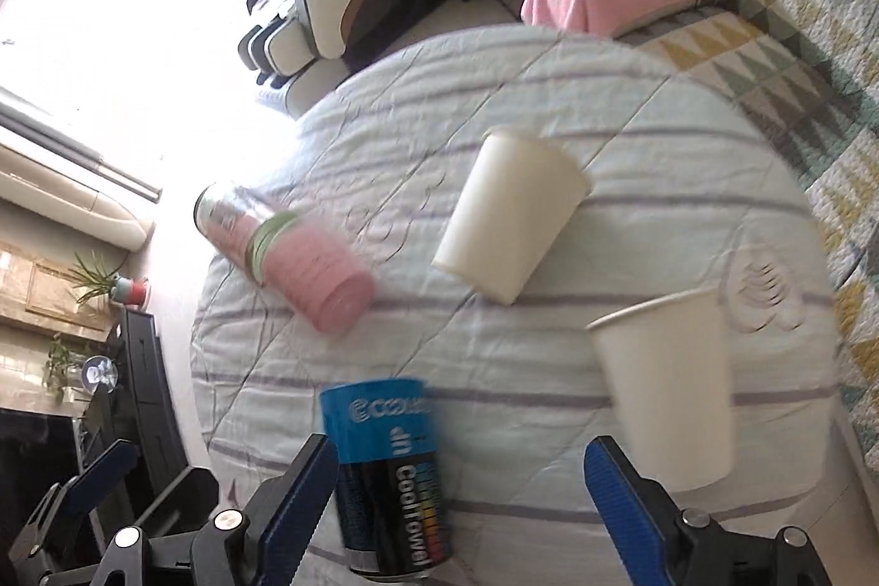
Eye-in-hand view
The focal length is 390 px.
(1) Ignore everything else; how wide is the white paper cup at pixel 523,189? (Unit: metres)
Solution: About 0.059 m.
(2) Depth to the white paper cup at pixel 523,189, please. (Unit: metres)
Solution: About 0.194 m.
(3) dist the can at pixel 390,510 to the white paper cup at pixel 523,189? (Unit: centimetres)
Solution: About 18.2 cm.
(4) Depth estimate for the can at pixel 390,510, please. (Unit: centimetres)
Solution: About 18.5 cm.
